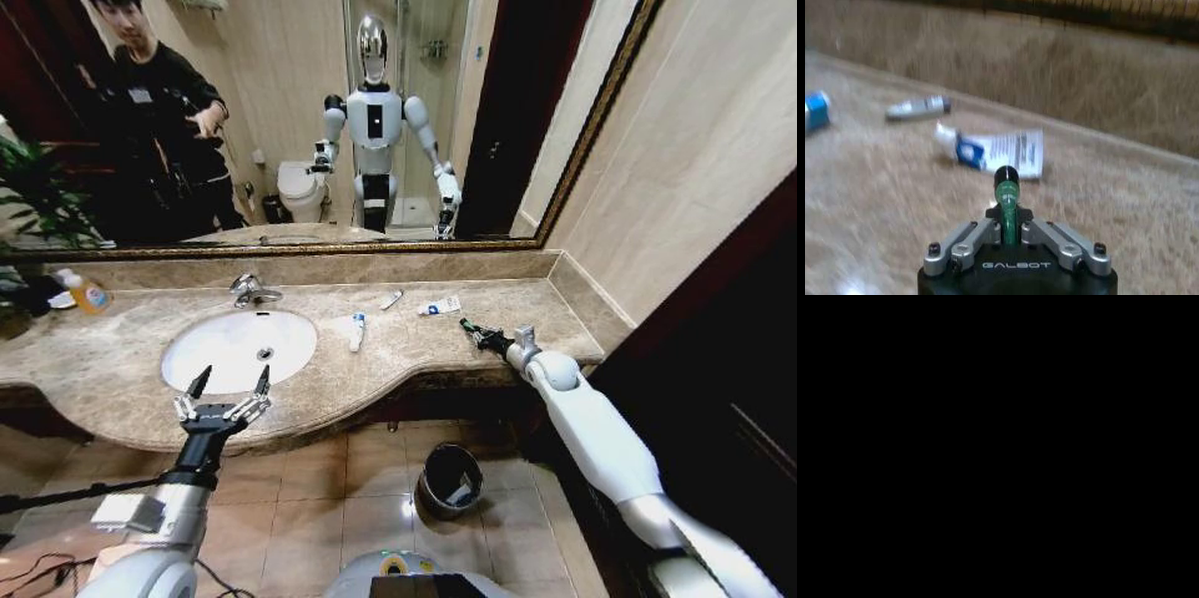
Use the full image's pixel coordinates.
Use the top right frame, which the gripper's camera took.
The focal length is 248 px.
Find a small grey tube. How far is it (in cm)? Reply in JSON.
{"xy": [918, 107], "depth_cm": 43.0}
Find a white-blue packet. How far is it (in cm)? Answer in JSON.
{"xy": [1001, 152], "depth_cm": 34.3}
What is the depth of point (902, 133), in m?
0.395
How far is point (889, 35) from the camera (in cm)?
55.3
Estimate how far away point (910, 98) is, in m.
0.500
